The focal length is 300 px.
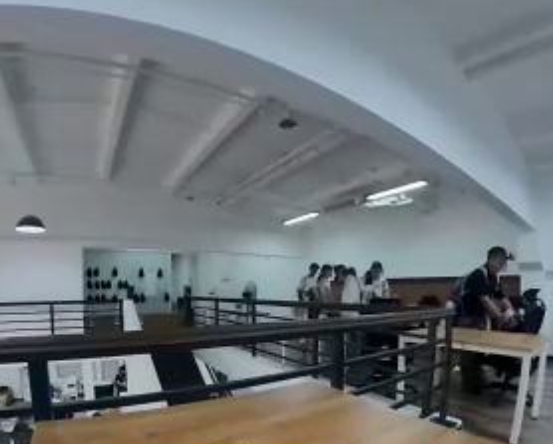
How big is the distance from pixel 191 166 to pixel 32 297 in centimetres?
429.6

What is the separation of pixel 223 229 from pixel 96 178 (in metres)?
3.192

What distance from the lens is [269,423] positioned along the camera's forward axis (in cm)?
72.9

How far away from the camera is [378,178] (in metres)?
6.157

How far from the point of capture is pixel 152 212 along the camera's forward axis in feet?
21.840

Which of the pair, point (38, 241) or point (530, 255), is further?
point (38, 241)

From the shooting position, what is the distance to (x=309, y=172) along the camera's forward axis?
20.836 ft

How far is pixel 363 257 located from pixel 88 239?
6.267m

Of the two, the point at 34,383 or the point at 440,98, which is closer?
the point at 34,383

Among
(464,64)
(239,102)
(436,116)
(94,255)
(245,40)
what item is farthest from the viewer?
(94,255)

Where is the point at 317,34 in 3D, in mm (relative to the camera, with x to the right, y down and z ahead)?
(246, -1112, 1741)

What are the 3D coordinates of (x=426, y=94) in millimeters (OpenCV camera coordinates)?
(1249, -1113, 2462)

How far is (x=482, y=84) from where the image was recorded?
11.086ft

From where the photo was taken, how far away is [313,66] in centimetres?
164.0

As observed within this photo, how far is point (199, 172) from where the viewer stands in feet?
20.774

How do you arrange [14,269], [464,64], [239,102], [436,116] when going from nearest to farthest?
[436,116]
[464,64]
[239,102]
[14,269]

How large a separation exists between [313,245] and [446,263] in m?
3.397

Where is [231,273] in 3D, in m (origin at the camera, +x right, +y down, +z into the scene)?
(-1.064, 1.208, 7.032)

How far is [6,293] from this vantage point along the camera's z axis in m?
4.694

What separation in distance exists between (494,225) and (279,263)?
15.903 ft

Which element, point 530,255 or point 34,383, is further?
point 530,255

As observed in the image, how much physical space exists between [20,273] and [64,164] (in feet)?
7.998

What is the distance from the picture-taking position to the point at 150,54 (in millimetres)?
1306
